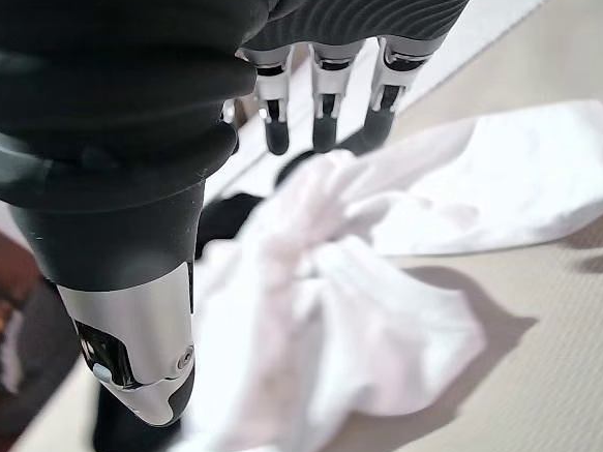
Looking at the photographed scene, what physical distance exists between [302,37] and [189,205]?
6.7cm

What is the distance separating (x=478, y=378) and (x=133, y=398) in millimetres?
161

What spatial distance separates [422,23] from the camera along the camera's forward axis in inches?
3.83

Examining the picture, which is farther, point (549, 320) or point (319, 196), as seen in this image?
point (319, 196)

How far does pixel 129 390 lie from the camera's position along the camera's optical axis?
0.084 m

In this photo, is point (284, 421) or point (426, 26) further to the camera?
point (284, 421)

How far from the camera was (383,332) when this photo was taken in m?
0.175

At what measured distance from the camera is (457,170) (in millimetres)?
258

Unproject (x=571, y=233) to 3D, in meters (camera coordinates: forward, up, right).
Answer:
(0.192, -0.004, 0.149)

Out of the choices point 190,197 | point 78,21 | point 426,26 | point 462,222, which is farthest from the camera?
point 462,222

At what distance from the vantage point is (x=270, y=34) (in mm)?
97

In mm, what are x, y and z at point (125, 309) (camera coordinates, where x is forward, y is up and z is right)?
(69, -18, -39)

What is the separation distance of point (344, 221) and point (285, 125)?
0.397ft

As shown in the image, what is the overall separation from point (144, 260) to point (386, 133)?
133mm

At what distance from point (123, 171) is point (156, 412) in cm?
7.8

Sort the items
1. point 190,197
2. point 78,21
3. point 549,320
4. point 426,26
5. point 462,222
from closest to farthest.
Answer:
point 78,21 → point 190,197 → point 426,26 → point 549,320 → point 462,222

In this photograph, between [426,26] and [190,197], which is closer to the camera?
[190,197]

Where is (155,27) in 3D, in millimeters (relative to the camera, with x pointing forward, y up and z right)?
(45, 28, -20)

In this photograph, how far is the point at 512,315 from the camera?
7.12 inches

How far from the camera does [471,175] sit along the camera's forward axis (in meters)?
0.252

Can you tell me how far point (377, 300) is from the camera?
0.185 metres

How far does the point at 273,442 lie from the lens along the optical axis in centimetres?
17.9

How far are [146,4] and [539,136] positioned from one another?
0.911ft
